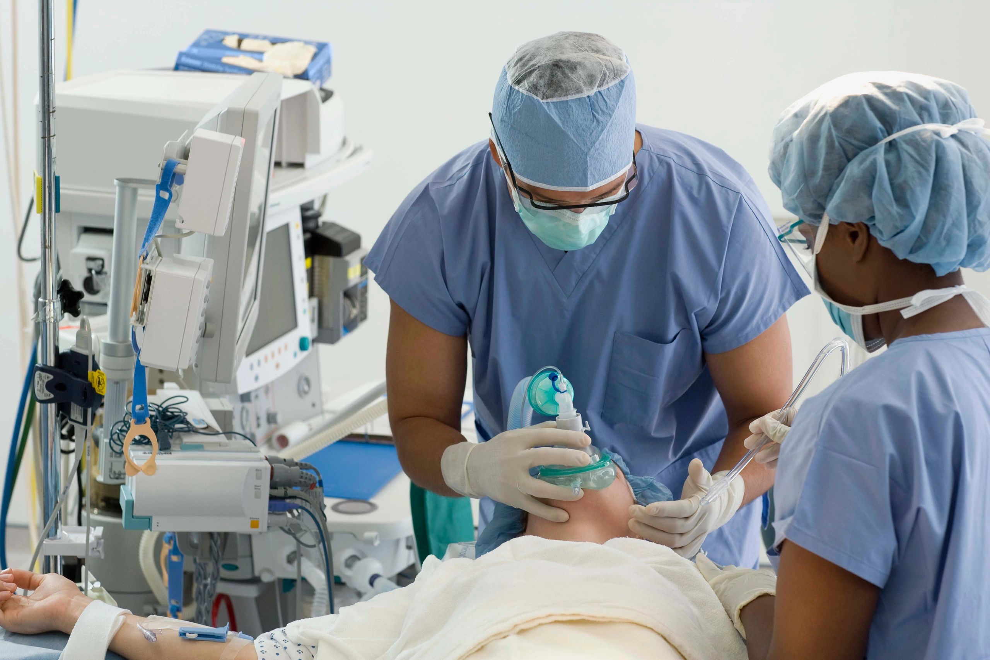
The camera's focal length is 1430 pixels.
**Depth of the patient monitor at pixel (241, 230) from the viewer?**
1.56 m

**Find the real distance, not the image one, between the eyeglasses at pixel (561, 206) and pixel (291, 15).**
1.46 m

**Between the eyeglasses at pixel (561, 206) and the box of gloves, what's closest to the camera?**
The eyeglasses

